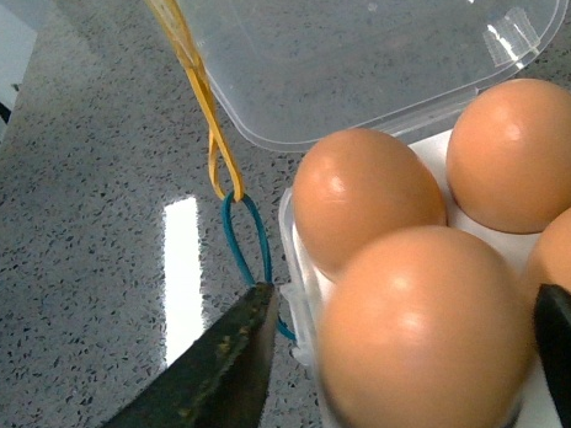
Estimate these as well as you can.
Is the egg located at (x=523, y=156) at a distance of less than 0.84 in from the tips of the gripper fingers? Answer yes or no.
no
